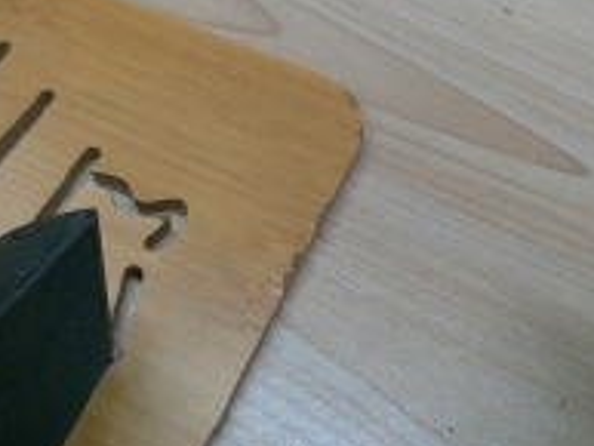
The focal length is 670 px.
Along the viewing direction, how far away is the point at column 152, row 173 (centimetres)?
12.4 cm.

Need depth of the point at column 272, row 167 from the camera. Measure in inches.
4.9 in.

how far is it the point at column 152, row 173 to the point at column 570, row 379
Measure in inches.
3.2 in.

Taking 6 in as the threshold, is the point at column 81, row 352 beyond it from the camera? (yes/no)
No.

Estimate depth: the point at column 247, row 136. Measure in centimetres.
12.9 cm.

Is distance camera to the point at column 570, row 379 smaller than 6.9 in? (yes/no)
Yes.

